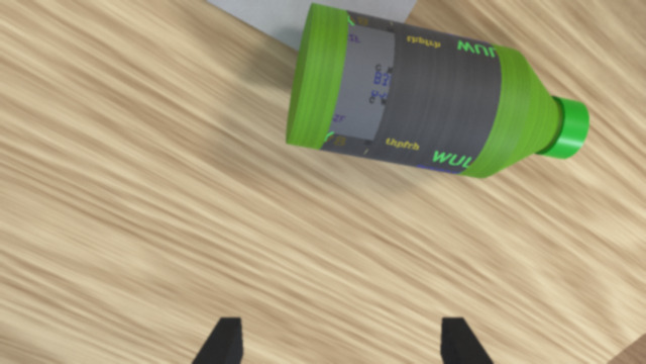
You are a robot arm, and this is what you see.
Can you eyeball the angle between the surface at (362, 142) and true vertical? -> 60°.
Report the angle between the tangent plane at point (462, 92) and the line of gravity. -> 63°.
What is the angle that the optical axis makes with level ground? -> 62°.
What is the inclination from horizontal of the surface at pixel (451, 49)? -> 62°.
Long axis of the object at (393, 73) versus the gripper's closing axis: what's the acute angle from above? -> 14°.
